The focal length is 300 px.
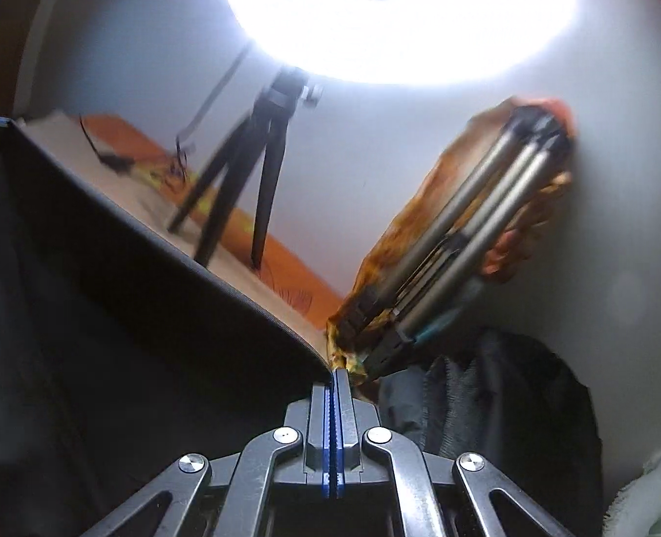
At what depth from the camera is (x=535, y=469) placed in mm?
124

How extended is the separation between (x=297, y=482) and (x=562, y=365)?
29.9 cm

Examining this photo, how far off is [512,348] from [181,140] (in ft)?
1.66

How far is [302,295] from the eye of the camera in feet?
1.08

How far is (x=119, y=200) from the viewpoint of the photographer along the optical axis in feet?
0.93

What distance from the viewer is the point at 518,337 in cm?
23.9

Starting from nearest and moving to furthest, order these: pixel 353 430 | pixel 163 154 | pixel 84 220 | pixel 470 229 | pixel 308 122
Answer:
pixel 353 430
pixel 84 220
pixel 470 229
pixel 308 122
pixel 163 154

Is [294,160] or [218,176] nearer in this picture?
[218,176]

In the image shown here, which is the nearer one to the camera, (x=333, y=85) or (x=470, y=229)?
(x=470, y=229)

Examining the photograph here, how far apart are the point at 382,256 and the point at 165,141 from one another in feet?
1.30

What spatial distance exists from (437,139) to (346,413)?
253mm

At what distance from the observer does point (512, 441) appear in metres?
0.13

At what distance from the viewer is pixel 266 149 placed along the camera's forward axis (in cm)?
22.8

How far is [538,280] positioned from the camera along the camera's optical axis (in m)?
0.26

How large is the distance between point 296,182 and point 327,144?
0.06 m

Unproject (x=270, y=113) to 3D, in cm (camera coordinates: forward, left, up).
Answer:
(20.6, 4.4, 12.0)

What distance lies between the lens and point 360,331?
286mm

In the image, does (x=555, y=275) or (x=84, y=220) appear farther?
(x=555, y=275)

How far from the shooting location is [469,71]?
0.702ft

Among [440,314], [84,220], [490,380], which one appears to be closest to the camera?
[84,220]

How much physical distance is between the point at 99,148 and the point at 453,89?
47.2 centimetres

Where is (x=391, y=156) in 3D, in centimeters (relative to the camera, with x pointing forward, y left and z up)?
(27.9, -5.9, 11.1)

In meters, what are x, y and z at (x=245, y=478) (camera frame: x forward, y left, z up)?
(0.056, 0.020, -0.049)
